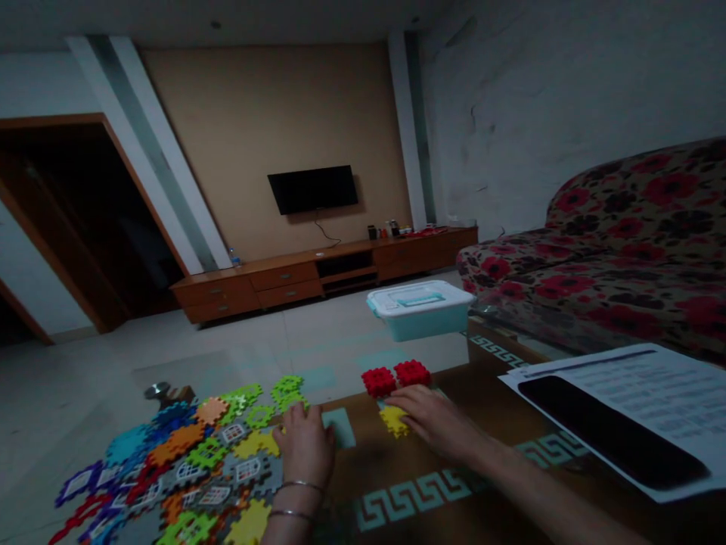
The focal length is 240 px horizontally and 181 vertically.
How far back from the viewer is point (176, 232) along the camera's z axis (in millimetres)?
1771

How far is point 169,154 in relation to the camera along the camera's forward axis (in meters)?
1.521

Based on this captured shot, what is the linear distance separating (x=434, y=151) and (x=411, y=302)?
2.387 m

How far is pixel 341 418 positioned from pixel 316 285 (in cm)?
158.0

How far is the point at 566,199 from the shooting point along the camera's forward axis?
58.65 inches

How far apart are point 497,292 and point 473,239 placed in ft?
4.820

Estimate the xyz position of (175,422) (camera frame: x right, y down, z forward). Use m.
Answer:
(-0.365, 0.387, 0.432)

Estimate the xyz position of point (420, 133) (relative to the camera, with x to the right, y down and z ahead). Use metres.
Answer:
(0.513, -1.691, 2.246)

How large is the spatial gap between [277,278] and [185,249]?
88.6cm

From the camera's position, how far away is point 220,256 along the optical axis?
200.1 cm

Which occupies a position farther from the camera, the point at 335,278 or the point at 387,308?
the point at 335,278

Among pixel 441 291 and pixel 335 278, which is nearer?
pixel 441 291

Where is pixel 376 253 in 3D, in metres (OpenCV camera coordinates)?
(0.106, -0.212, 2.059)

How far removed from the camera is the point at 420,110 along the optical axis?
83.82 inches

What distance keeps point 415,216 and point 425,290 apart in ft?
6.909

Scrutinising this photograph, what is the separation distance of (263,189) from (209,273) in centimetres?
112.0

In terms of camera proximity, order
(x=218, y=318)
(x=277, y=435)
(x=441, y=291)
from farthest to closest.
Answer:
(x=218, y=318) → (x=441, y=291) → (x=277, y=435)

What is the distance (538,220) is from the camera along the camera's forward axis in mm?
2034

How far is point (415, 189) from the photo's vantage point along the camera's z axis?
254.1cm

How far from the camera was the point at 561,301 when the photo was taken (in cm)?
97.2

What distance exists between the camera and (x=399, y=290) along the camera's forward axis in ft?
2.438

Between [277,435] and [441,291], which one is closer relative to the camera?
[277,435]

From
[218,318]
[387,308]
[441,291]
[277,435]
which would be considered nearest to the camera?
[277,435]
